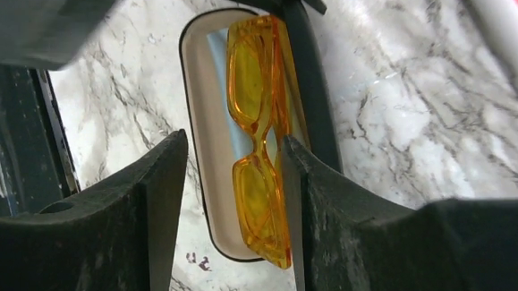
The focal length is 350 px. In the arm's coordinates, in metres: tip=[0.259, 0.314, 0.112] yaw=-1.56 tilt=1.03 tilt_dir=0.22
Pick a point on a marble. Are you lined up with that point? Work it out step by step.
Marble: pixel (431, 116)
Spot straight below the gripper: (271, 141)
Offset right in the picture: about 0.090 m
Offset up in the picture: about 0.013 m
Picture right, in the arm's axes = (cos(yaw), sin(yaw)) = (cos(-1.56), sin(-1.56)) = (0.011, -1.000)
Picture up, in the arm's axes = (-sin(yaw), cos(yaw)) = (1.000, 0.011)
Move = offset right * picture right + offset up * picture up = 0.090 * (0.011, -1.000) + 0.013 * (1.000, 0.011) = (0.014, -0.090) m
New position = tip + move = (0.259, 0.314) + (0.014, -0.090) = (0.273, 0.224) m
Length of the move = sqrt(0.014^2 + (-0.090)^2) = 0.091 m
Lined up (within 0.02 m)? 0.091 >= 0.02, so no
